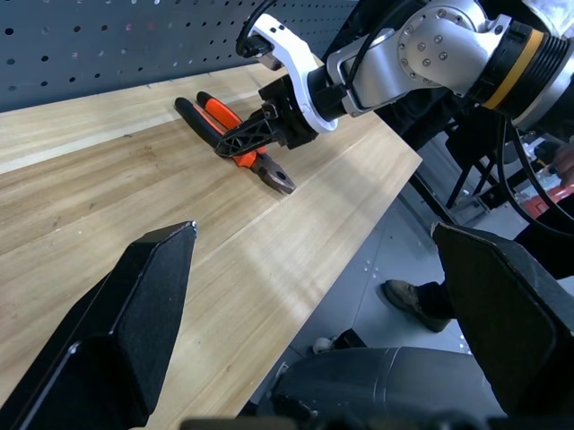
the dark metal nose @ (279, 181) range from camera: 38.1 centimetres
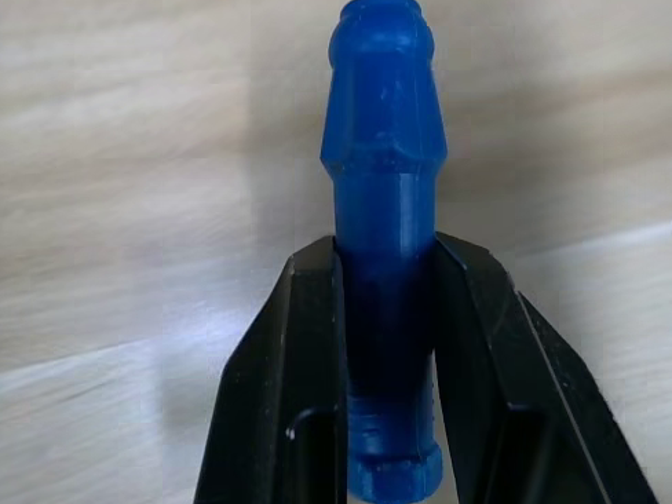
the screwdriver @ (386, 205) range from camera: 8.5 centimetres
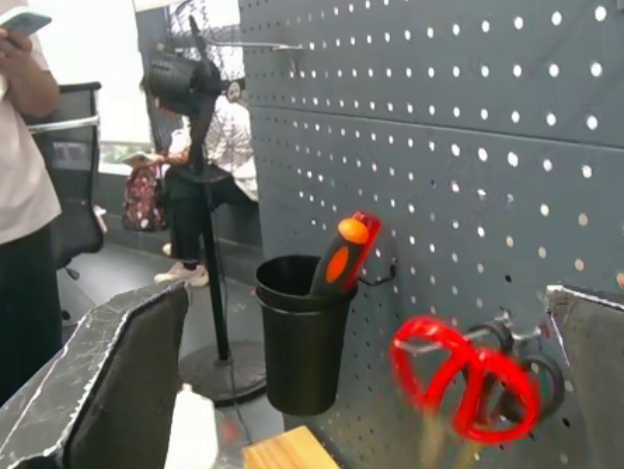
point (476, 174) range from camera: 35.7 centimetres
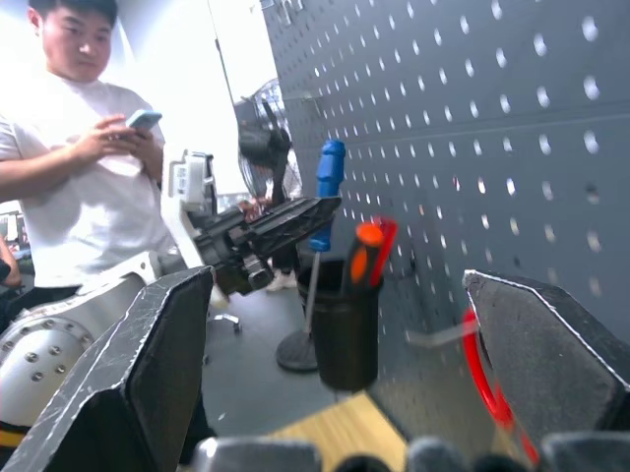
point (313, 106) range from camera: 46.3 centimetres
